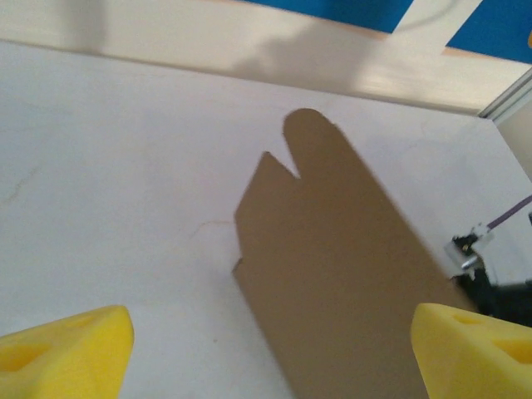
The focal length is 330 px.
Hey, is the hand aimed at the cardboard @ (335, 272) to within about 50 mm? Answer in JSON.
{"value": false}
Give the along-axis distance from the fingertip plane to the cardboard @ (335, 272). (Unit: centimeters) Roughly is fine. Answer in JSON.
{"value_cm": 12}
